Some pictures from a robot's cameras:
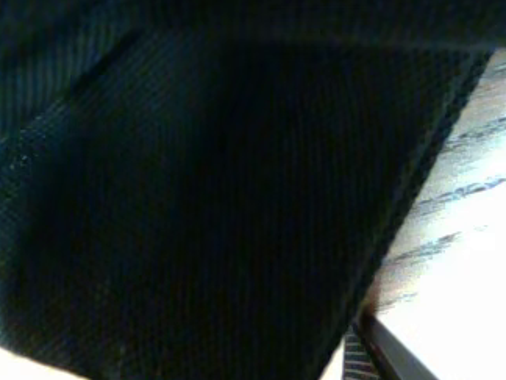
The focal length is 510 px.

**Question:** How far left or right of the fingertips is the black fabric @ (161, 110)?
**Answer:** The lateral move that lines the hand up with the black fabric @ (161, 110) is 1.4 centimetres left.

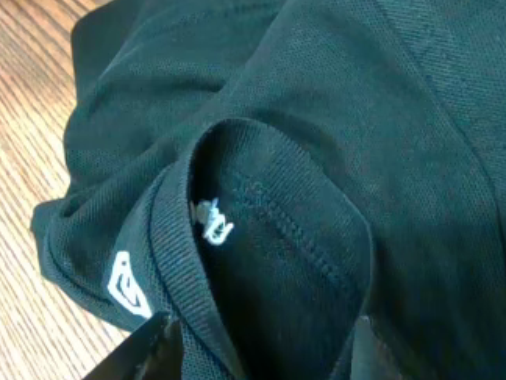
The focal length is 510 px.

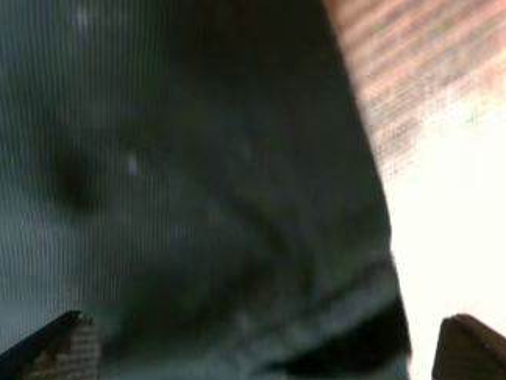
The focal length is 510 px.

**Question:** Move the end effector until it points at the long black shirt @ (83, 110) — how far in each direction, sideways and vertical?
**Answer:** Depth aside, aligning with the long black shirt @ (83, 110) needs a move of 4.1 centimetres left and 3.3 centimetres up.

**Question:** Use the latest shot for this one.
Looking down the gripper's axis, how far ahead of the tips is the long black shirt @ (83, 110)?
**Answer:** Counting only the direction the gripper points, the long black shirt @ (83, 110) is ahead of the jaw tips by 3.5 centimetres.

